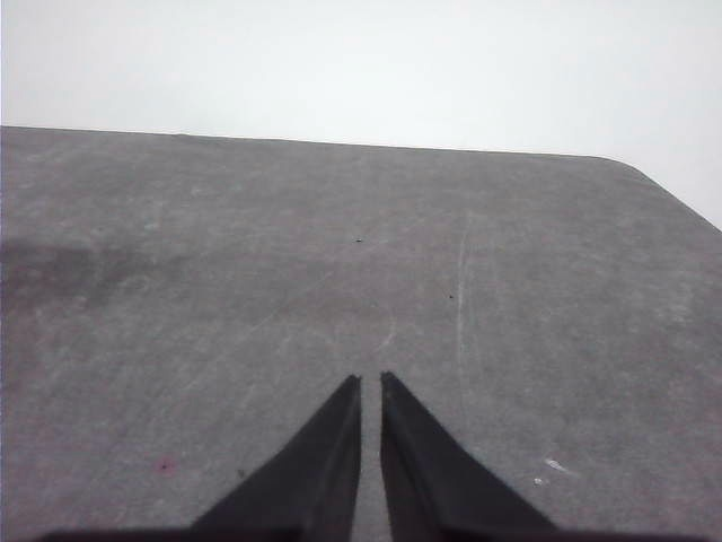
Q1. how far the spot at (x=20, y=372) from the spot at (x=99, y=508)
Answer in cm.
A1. 11.6 cm.

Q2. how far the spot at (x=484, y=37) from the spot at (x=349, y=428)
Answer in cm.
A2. 64.7 cm.

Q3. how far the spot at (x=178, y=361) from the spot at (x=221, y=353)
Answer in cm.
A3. 2.5 cm.

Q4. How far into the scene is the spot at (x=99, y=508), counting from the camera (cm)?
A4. 22.6 cm.

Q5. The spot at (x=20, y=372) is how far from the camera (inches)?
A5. 11.6 in.

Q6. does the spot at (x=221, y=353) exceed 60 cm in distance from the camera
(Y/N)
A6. N.

